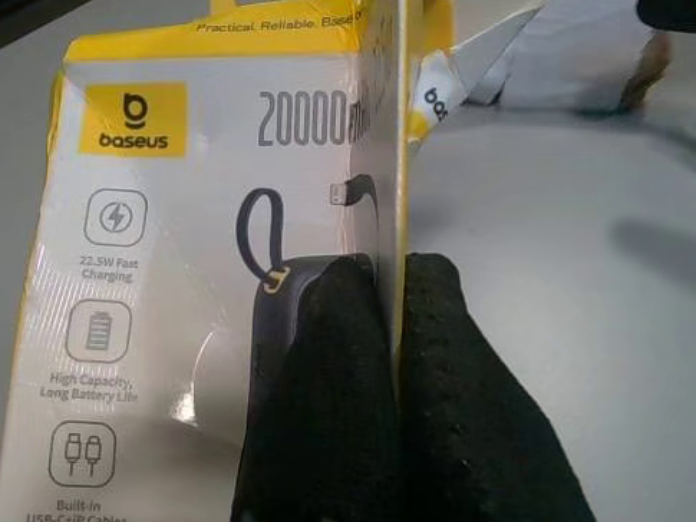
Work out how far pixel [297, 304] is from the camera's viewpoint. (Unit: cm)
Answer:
11.6 centimetres.
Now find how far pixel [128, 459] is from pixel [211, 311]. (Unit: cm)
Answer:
3.2 centimetres.
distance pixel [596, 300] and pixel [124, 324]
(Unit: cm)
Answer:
16.4 centimetres.
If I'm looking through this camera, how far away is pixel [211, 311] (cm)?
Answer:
12.0 centimetres.
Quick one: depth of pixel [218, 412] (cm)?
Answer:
11.3 centimetres.
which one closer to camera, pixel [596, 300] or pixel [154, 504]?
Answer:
Pixel [154, 504].
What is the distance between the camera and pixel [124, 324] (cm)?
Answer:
11.5 centimetres.
